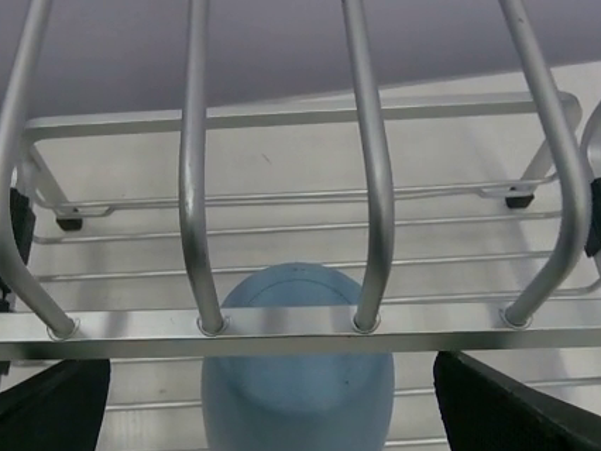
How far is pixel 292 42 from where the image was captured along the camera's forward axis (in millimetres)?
437

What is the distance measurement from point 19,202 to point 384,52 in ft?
1.00

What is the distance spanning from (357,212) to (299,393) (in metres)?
0.23

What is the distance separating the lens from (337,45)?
44.6 centimetres

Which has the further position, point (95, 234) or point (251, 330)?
point (95, 234)

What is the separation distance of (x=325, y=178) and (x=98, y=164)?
16.0cm

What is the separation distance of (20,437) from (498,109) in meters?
0.27

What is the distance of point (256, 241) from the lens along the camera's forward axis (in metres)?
0.36

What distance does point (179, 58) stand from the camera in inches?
16.89

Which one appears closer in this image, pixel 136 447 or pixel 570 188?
pixel 570 188

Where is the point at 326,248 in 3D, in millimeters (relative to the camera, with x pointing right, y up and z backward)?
(16, -15, -355)

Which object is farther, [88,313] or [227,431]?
[227,431]

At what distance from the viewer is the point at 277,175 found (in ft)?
1.27

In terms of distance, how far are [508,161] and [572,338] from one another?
30.9 cm

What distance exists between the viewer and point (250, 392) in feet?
0.51

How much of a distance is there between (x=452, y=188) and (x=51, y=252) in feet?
0.84

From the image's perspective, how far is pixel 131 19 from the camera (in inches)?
15.58

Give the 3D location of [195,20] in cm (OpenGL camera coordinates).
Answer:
(-1.9, 3.7, -10.3)

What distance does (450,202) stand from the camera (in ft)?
1.24

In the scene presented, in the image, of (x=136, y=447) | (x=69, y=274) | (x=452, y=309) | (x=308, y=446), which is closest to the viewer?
(x=452, y=309)

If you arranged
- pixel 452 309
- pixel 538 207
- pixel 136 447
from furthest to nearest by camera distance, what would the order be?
pixel 538 207, pixel 136 447, pixel 452 309

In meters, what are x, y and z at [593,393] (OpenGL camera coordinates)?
(0.163, -0.094, -0.308)

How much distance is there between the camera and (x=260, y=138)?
15.89 inches
